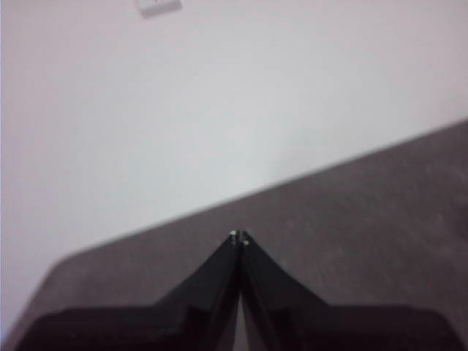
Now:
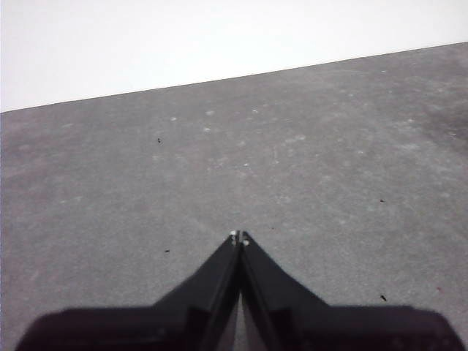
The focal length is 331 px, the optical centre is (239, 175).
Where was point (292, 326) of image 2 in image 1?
on the gripper
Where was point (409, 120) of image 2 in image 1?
[439, 220]
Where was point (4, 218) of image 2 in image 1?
out of view
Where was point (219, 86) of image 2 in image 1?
[253, 202]
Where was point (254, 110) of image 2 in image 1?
[289, 227]
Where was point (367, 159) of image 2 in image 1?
[407, 273]
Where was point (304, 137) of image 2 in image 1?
[342, 253]
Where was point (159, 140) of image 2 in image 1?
hidden
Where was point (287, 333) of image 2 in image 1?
on the gripper
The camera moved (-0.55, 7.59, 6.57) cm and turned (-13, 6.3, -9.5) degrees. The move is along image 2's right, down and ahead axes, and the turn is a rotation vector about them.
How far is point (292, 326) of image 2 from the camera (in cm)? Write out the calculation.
Same point in image 1: it moves with the camera, so can't triangulate
Depth by eye ≈ 5.5 cm
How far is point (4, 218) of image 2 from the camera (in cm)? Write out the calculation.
Same point in image 1: out of view, so can't triangulate
Depth by eye ≈ 37.0 cm
